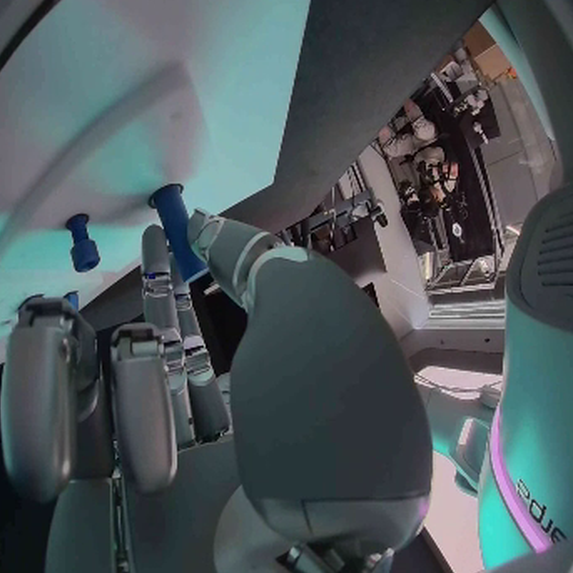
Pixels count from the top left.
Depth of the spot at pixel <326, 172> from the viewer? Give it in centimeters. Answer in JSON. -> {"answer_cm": 32.0}
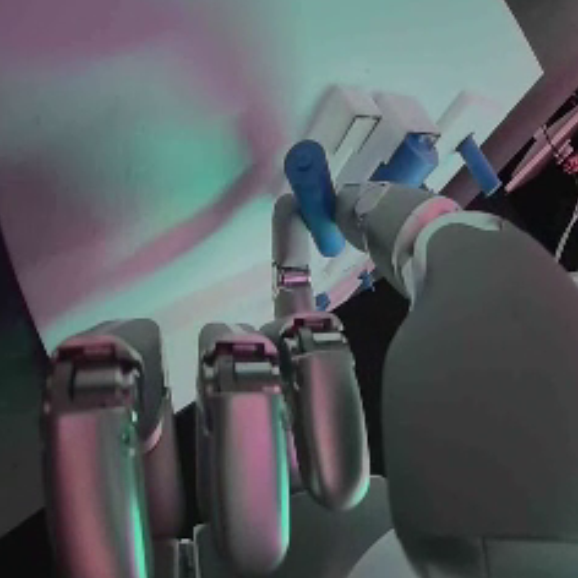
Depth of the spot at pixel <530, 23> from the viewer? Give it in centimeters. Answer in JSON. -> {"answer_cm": 15.2}
